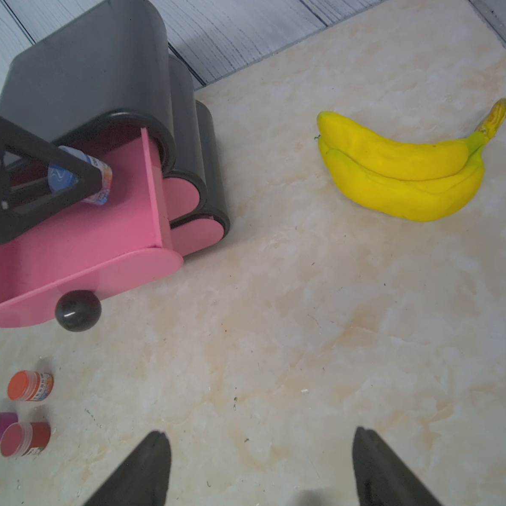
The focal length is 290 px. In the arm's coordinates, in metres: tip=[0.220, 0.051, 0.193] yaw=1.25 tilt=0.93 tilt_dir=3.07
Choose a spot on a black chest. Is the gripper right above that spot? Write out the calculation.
Black chest: pixel (98, 66)
Where the gripper would land: (329, 417)
Error right in the image ~ -0.145 m
Error up in the image ~ 0.246 m
Image right, in the arm's axes = (cos(yaw), sin(yaw)) = (cos(1.25), sin(1.25)) = (0.315, 0.949)
Image up, in the arm's axes = (-sin(yaw), cos(yaw)) = (-0.949, 0.315)
Move = error right * image right + error up * image up = -0.145 * (0.315, 0.949) + 0.246 * (-0.949, 0.315) = (-0.279, -0.060) m
Goal = tip + move = (0.220, 0.051) + (-0.279, -0.060) = (-0.059, -0.009) m
Distance to move = sqrt((-0.279)**2 + (-0.060)**2) = 0.285 m
Lined up (within 0.02 m)? 0.285 >= 0.02, so no
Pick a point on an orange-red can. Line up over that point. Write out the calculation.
Orange-red can: pixel (28, 386)
Where the gripper would land: (329, 417)
Error right in the image ~ -0.343 m
Error up in the image ~ 0.026 m
Image right, in the arm's axes = (cos(yaw), sin(yaw)) = (cos(1.25), sin(1.25)) = (0.315, 0.949)
Image up, in the arm's axes = (-sin(yaw), cos(yaw)) = (-0.949, 0.315)
Move = error right * image right + error up * image up = -0.343 * (0.315, 0.949) + 0.026 * (-0.949, 0.315) = (-0.133, -0.317) m
Goal = tip + move = (0.220, 0.051) + (-0.133, -0.317) = (0.087, -0.266) m
Distance to move = sqrt((-0.133)**2 + (-0.317)**2) = 0.344 m
Lined up already (within 0.02 m)? 0.344 >= 0.02, so no
